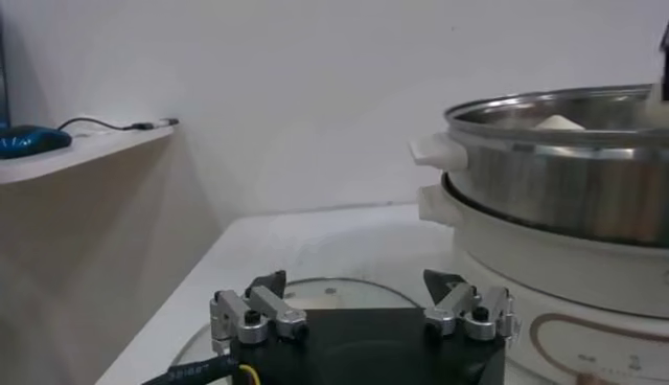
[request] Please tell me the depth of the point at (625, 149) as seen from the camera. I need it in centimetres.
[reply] 20.5 centimetres from the camera.
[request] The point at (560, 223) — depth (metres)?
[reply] Depth: 0.238 metres.
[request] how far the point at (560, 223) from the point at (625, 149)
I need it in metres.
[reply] I get 0.060 metres.
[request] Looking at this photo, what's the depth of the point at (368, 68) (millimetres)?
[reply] Maybe 644 millimetres.
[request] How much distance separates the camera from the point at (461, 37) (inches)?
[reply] Looks like 24.1 inches.
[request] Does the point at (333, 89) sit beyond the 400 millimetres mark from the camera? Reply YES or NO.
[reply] YES
